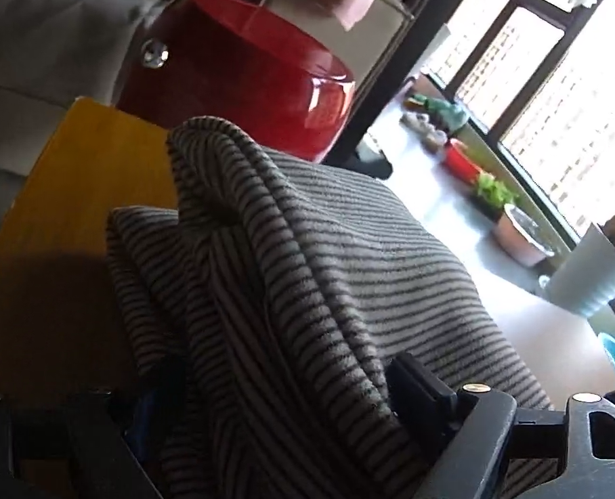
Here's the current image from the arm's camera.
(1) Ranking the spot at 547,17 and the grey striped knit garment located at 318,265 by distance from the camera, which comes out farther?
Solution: the spot at 547,17
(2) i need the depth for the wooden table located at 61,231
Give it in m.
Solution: 0.198 metres
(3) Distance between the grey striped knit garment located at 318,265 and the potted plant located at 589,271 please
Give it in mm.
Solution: 1990 millimetres
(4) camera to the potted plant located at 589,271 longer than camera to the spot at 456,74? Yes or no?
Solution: no
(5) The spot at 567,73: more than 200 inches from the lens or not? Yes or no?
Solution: no
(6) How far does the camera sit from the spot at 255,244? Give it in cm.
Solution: 12.8 centimetres
